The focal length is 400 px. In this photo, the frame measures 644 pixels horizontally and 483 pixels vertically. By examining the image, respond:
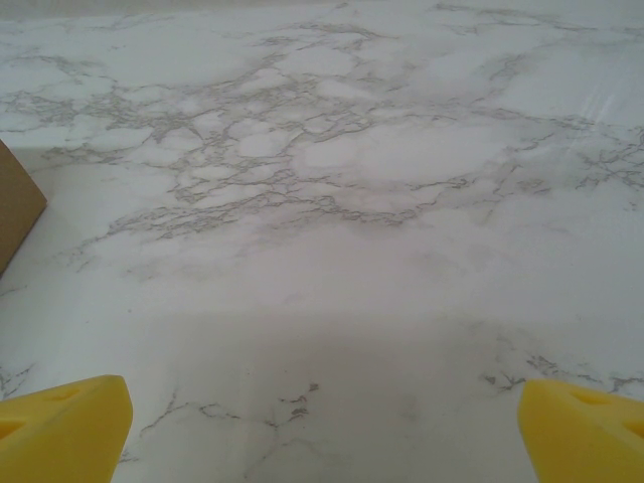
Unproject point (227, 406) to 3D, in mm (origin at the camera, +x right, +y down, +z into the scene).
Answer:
(-35, 61, 148)

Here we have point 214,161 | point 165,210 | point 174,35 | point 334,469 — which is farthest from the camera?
point 174,35

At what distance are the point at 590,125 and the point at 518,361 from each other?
0.545 ft

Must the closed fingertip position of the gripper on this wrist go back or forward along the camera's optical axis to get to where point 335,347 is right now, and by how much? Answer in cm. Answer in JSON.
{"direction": "forward", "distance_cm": 6.7}

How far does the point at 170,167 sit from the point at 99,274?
0.076 metres

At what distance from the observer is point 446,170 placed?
0.715 feet

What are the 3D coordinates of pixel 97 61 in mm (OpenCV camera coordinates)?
(-181, -148, 317)

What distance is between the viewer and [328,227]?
0.198 m

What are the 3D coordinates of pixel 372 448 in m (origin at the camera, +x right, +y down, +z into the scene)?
(0.018, 0.071, 0.137)

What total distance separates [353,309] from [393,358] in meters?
0.027

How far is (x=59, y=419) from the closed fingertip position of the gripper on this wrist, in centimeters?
5.3

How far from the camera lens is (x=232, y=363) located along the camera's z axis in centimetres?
15.8

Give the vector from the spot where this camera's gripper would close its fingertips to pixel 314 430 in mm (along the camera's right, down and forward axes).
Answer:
(-3, 30, 48)

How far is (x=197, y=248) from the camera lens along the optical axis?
0.195m

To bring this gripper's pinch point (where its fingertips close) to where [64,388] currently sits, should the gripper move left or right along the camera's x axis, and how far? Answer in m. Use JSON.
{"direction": "left", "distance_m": 0.055}

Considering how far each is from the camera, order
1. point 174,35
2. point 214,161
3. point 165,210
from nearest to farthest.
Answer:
point 165,210, point 214,161, point 174,35

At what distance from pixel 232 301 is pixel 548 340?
0.432 ft

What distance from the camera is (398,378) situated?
5.94 inches

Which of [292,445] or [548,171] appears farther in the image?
[548,171]

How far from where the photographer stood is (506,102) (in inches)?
9.94

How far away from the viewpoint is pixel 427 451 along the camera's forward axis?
135mm

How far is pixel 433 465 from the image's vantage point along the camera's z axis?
0.435ft

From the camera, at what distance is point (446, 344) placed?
15.8 cm

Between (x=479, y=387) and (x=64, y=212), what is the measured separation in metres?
0.222

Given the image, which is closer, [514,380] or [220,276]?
[514,380]

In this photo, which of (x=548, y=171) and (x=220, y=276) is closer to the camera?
(x=220, y=276)
